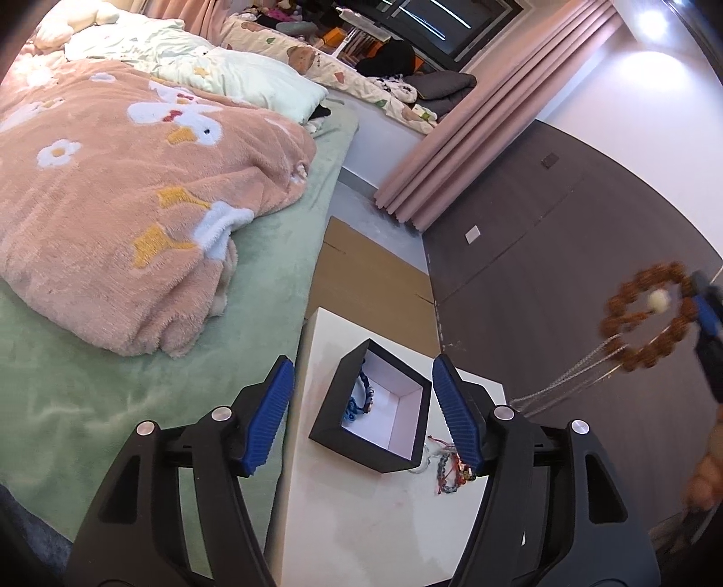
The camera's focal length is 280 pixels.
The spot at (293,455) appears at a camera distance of 0.232 m.
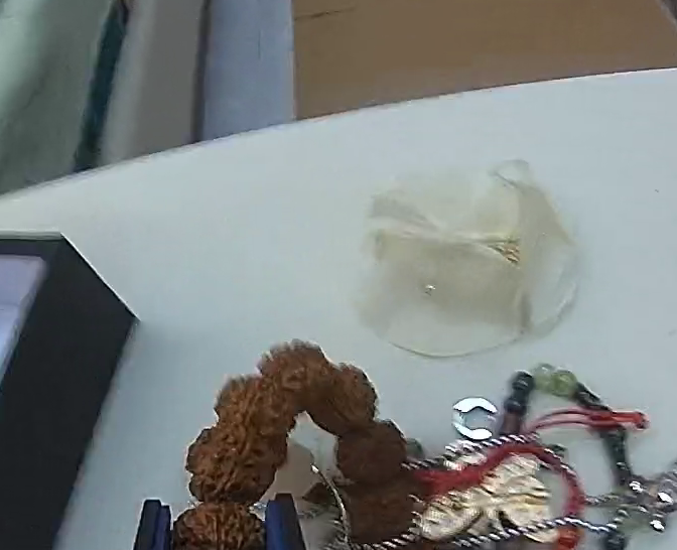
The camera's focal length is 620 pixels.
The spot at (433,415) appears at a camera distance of 0.196 m.
